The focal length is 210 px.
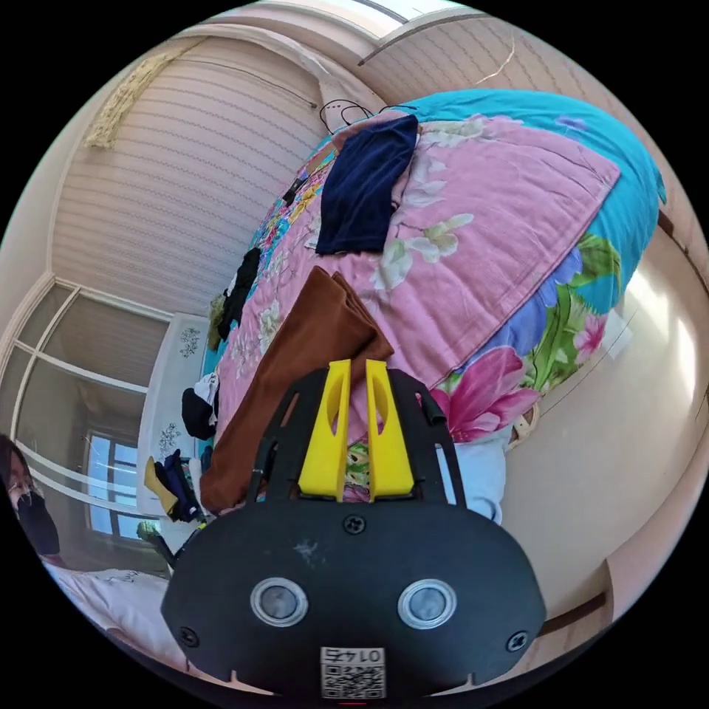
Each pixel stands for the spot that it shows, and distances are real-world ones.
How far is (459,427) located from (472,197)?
307mm

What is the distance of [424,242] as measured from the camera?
251mm

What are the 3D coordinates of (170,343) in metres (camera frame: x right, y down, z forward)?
(-1.765, -0.172, 1.565)

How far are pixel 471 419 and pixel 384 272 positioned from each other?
23.5 centimetres

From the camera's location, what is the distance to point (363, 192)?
0.307 meters

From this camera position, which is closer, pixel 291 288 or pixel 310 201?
pixel 291 288

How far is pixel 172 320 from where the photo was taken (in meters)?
1.698

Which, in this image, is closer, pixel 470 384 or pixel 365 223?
pixel 470 384

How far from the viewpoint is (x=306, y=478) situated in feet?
0.199

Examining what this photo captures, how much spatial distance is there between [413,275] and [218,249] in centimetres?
211.4

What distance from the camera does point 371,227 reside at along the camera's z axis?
30.8 cm

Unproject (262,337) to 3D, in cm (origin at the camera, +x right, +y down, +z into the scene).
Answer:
(-30.7, -8.3, 67.2)

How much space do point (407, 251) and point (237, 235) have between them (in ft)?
6.573

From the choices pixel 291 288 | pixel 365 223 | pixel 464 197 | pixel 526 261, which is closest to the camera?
pixel 526 261

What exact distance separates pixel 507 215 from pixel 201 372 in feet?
7.106

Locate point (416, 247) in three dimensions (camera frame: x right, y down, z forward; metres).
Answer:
(0.092, -0.161, 0.259)

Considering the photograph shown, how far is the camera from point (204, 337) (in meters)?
1.836

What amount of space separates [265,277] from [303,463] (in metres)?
0.858

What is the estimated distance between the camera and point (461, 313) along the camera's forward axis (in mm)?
204

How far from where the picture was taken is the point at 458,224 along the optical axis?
8.40 inches

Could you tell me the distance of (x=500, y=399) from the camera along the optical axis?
0.211m

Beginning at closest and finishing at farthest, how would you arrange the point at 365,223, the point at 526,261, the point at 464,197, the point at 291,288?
1. the point at 526,261
2. the point at 464,197
3. the point at 365,223
4. the point at 291,288
